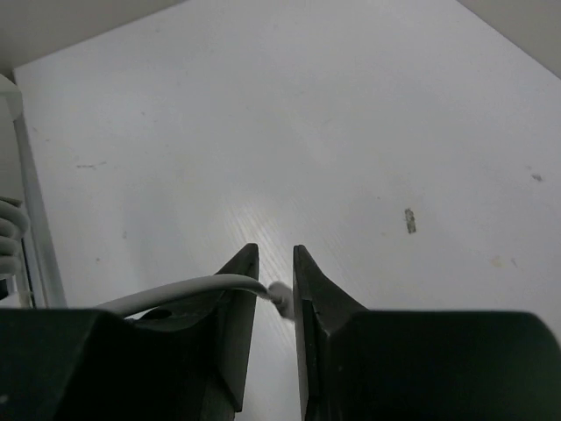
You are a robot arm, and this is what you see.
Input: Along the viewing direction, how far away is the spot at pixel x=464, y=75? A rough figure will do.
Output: It's about 49 cm away.
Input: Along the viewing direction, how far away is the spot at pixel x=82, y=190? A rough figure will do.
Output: It's about 44 cm away.
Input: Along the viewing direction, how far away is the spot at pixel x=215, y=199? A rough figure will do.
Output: It's about 42 cm away.
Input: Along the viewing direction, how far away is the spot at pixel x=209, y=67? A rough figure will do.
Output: It's about 53 cm away.
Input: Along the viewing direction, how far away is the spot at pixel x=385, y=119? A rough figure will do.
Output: It's about 46 cm away.
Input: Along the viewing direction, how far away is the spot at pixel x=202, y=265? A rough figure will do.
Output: It's about 39 cm away.
